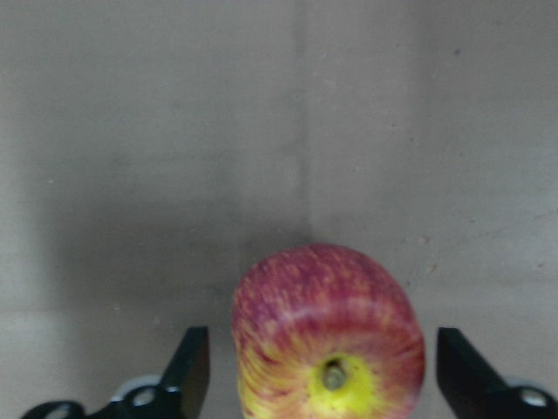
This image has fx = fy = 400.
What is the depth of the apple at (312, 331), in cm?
13.4
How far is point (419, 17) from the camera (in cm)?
16.3
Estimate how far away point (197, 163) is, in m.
0.171
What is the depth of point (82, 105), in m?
0.165
